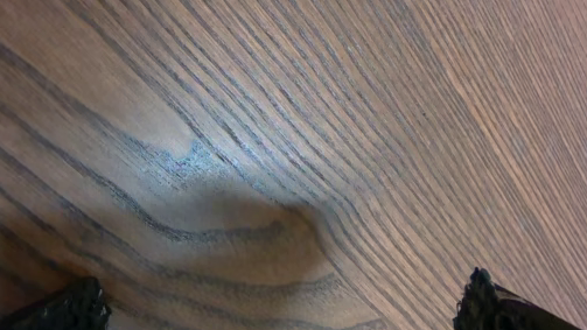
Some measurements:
Could you estimate how far pixel (134, 110) is from the camera (mm)? Answer in JSON.
Answer: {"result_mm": 100}
Please determine whether pixel (438, 213) is closer to the camera than pixel (48, 7). Answer in JSON.
Answer: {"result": false}
Depth of pixel (454, 123) from the viewer (mm)? Answer in JSON.
Answer: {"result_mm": 158}
Using depth, how far is pixel (313, 314) from pixel (438, 213) (mm)? Answer in JSON.
Answer: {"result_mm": 67}
What's the camera depth reading for pixel (313, 314) (mm)? Answer in JSON.
Answer: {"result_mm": 132}
What's farther from the viewpoint: pixel (497, 220) or pixel (183, 121)? Answer in JSON.
Answer: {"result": "pixel (497, 220)"}
Please estimate how far pixel (454, 123) lies from pixel (48, 7). In mm, please. Answer in JSON.
Answer: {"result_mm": 145}
